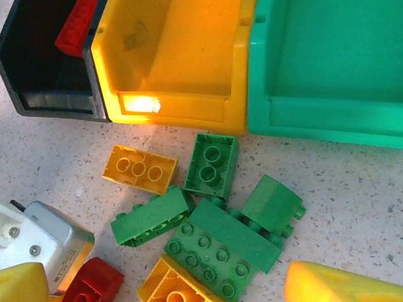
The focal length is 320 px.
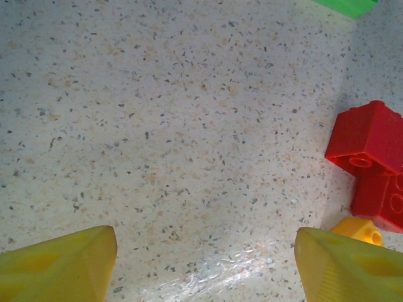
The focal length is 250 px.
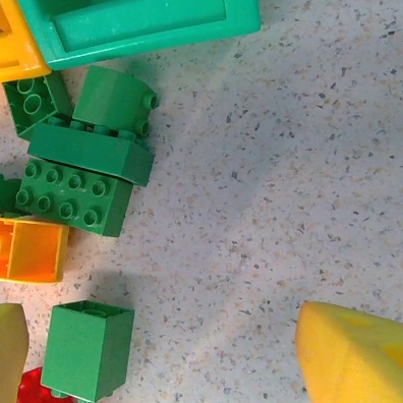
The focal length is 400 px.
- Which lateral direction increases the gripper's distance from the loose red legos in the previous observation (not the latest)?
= left
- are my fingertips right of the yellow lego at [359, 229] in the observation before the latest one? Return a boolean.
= false
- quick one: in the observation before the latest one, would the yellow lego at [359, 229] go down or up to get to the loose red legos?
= up
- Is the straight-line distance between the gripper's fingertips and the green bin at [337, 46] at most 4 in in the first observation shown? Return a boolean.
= false
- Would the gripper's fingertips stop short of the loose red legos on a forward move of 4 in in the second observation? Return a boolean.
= false
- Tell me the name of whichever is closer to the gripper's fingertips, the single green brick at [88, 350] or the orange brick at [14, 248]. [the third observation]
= single green brick
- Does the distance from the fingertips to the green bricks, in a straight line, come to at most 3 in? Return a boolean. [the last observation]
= false
